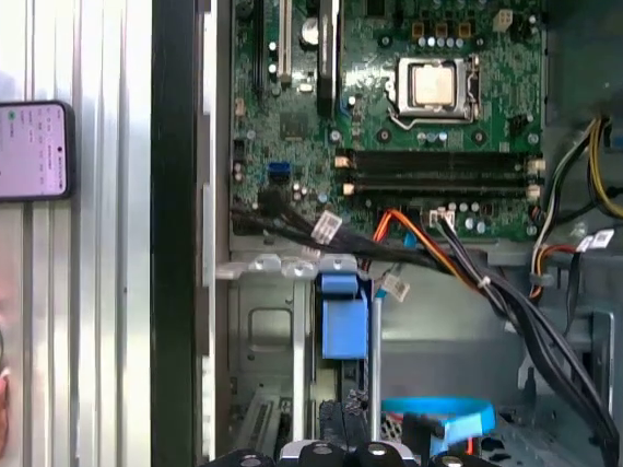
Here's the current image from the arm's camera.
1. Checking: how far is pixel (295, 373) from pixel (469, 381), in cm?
About 21.5 cm
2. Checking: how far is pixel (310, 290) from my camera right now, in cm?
About 20.9 cm
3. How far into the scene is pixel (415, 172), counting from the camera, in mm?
About 336 mm
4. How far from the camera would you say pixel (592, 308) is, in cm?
About 27.2 cm
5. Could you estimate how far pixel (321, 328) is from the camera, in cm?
About 20.6 cm
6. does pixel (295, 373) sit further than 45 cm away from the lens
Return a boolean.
False
